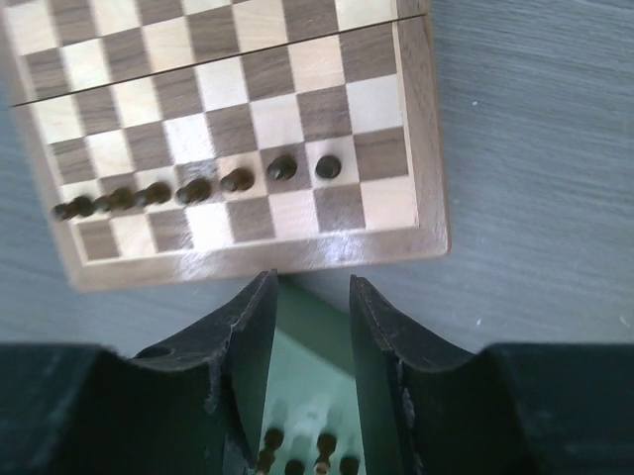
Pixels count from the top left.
### From the gripper's fingertips, is the dark pawn seen at (x=329, y=165) at most 4.2 centimeters away in a straight line? (Y/N)
N

### Would the board seen at (x=351, y=96) be too far away for the gripper fingertips to reach if they can move at most 6 centimeters in a straight line? (Y/N)
Y

